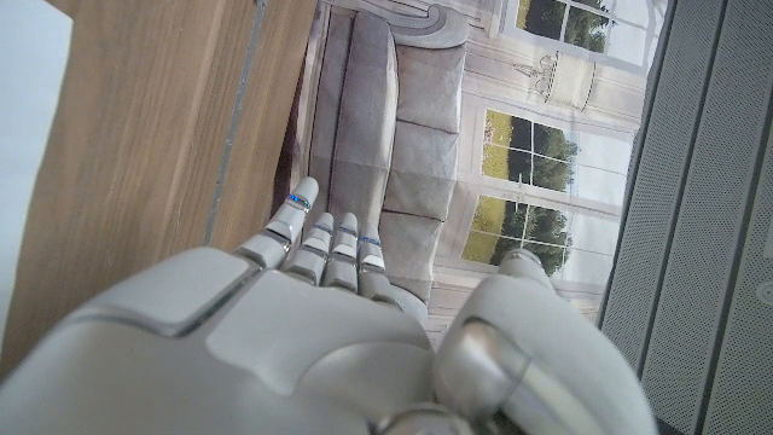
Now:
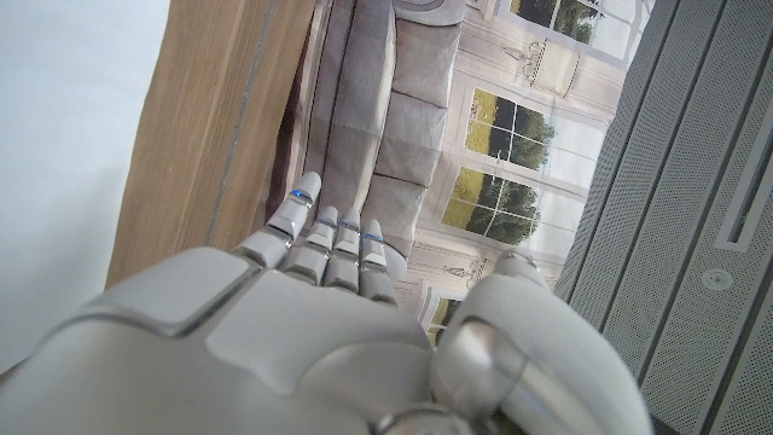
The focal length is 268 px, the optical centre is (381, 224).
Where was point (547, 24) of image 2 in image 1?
[557, 37]
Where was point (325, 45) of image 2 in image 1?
[321, 78]
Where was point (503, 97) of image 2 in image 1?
[517, 116]
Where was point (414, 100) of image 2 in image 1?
[422, 128]
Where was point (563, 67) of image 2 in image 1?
[579, 79]
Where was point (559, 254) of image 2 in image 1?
[598, 282]
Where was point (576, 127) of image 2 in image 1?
[601, 141]
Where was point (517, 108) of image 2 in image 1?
[534, 126]
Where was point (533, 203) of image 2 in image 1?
[563, 228]
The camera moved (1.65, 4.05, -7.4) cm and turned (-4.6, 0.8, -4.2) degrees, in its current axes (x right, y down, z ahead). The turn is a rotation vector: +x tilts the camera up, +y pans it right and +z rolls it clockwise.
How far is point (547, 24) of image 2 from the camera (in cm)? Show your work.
Same point in image 1: (557, 37)
Lens distortion: small, but non-square pixels can throw off triangulation
Depth by eye ≈ 68.0 cm
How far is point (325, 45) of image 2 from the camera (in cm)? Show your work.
Same point in image 1: (321, 78)
Lens distortion: small, but non-square pixels can throw off triangulation
Depth by eye ≈ 59.8 cm
